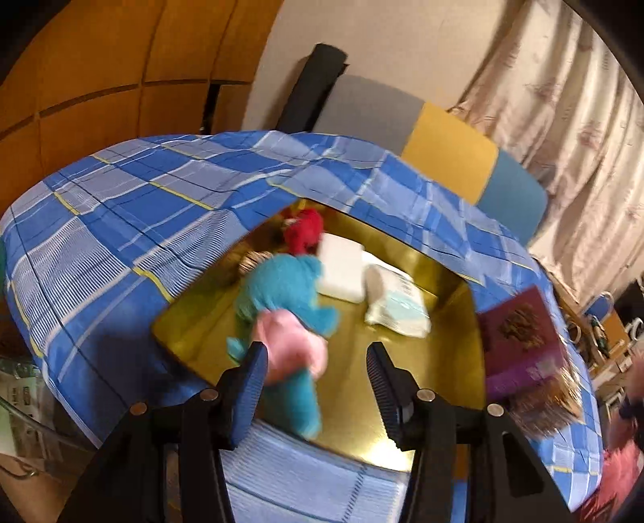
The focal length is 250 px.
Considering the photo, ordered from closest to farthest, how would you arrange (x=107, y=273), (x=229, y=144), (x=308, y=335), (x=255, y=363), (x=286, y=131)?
(x=255, y=363)
(x=308, y=335)
(x=107, y=273)
(x=229, y=144)
(x=286, y=131)

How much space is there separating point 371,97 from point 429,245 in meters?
0.756

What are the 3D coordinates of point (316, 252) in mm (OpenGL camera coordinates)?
(0, 34, -296)

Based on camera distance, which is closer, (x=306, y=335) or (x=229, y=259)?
(x=306, y=335)

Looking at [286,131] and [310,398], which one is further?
[286,131]

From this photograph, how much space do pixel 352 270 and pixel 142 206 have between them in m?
0.320

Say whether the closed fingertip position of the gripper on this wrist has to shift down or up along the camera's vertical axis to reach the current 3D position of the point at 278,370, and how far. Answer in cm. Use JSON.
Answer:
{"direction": "down", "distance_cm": 2.6}

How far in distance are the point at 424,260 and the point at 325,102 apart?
0.896 meters

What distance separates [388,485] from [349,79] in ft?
3.956

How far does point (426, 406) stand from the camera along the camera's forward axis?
68 mm

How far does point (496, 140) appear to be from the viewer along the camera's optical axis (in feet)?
2.652

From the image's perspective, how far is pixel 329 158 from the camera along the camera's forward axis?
0.660 m

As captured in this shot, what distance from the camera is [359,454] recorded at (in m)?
0.163

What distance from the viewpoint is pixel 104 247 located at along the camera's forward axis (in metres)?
0.221

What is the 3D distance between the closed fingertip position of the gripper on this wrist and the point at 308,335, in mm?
43

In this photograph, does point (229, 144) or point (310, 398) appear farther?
point (229, 144)

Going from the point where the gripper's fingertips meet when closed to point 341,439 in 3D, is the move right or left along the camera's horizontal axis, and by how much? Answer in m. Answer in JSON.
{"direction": "right", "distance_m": 0.021}

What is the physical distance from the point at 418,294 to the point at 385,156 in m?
0.557

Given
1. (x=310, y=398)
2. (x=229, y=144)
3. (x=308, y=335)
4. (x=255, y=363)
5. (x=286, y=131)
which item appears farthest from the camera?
(x=286, y=131)

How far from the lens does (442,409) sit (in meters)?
0.065

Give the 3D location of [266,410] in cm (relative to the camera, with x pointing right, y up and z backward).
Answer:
(-3.2, -8.4, -14.3)

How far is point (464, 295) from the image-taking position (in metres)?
0.303

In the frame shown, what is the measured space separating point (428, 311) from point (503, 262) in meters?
0.515

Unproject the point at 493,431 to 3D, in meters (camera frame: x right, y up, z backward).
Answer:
(0.056, -0.047, -0.052)

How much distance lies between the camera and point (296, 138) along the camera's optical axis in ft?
2.212

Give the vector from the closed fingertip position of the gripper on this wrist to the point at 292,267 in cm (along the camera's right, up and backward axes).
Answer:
(-1.8, 4.5, -6.5)

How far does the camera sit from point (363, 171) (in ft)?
1.991
